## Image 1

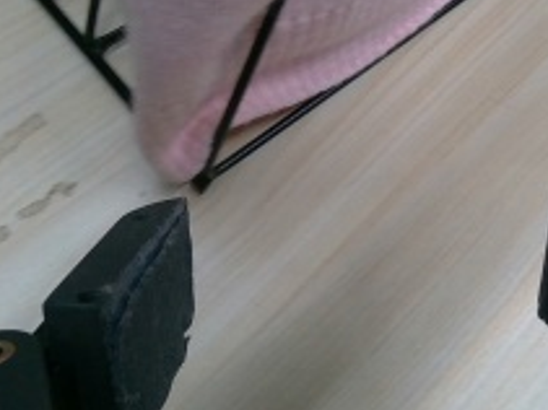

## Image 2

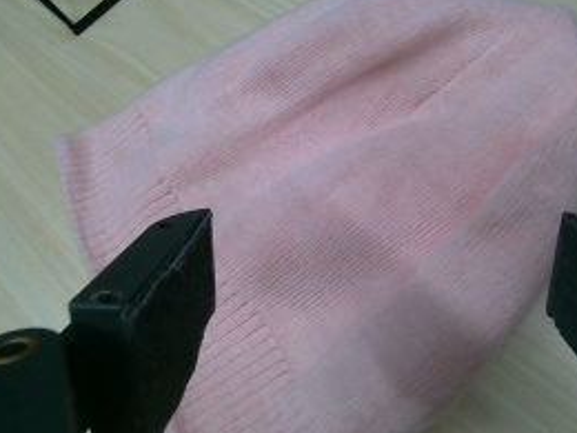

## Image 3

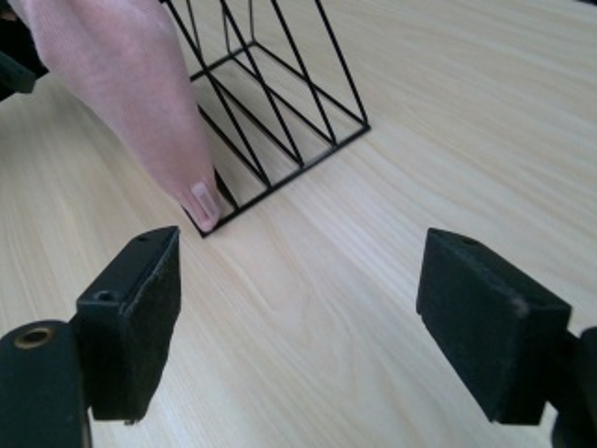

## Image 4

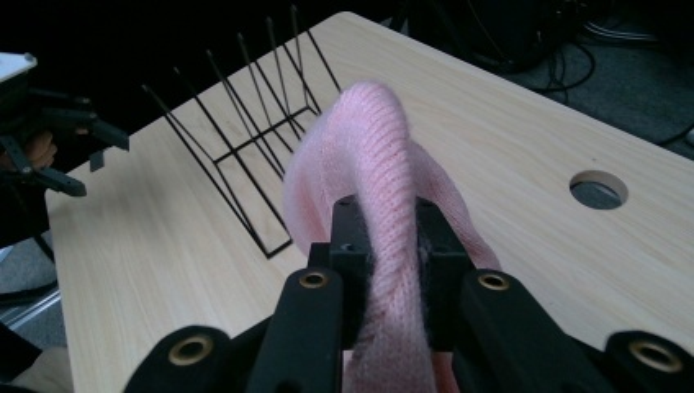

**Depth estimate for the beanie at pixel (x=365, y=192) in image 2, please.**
0.169 metres

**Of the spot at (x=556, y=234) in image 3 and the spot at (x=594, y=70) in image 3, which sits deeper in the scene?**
the spot at (x=594, y=70) in image 3

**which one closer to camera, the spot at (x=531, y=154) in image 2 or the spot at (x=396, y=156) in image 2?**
the spot at (x=531, y=154) in image 2

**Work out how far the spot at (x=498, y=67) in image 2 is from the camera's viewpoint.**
0.168 metres

